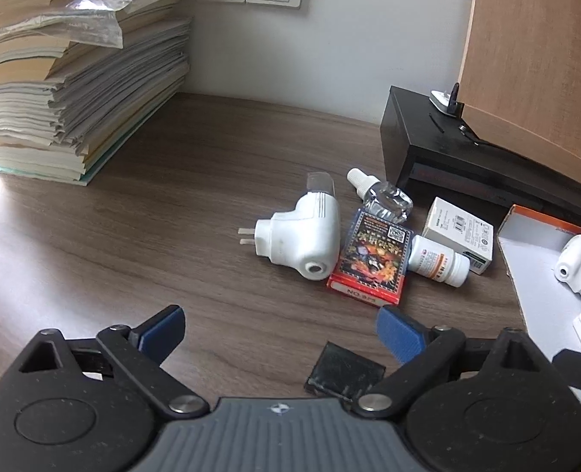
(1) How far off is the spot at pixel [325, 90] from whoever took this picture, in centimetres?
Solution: Approximately 47.4 centimetres.
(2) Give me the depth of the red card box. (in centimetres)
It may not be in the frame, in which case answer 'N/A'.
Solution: Approximately 25.9 centimetres.
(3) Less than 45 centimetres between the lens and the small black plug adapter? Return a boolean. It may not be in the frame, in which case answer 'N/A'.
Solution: True
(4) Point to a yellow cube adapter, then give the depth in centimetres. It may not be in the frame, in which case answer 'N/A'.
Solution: N/A
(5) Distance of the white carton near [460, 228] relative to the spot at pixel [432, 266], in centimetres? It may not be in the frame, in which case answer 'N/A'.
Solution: Approximately 7.1 centimetres.
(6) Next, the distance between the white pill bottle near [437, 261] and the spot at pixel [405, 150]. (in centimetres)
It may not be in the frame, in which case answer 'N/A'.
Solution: Approximately 12.0 centimetres.
